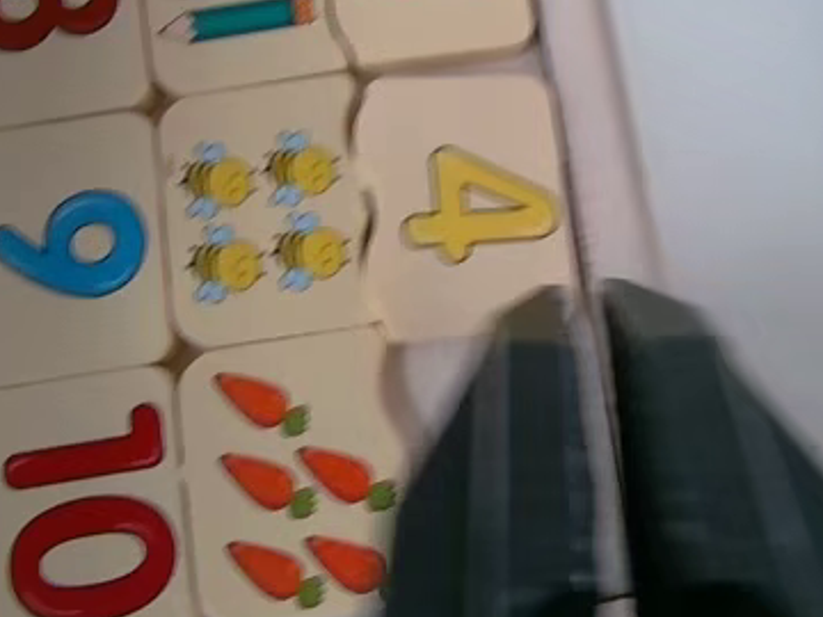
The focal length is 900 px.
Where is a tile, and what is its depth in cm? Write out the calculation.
Location: (67, 273)
Edge pixels: (47, 125), (69, 373)
Apparent size = sqrt((69 - 47)**2 + (373 - 125)**2) = 249 px
Physical size ~ 3.5 cm
Distance = focal length * physical size / apparent size = 900 * 3.5 / 249 = 12.7 cm
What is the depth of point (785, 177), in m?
0.128
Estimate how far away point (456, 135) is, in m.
0.126
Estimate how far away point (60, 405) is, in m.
0.118
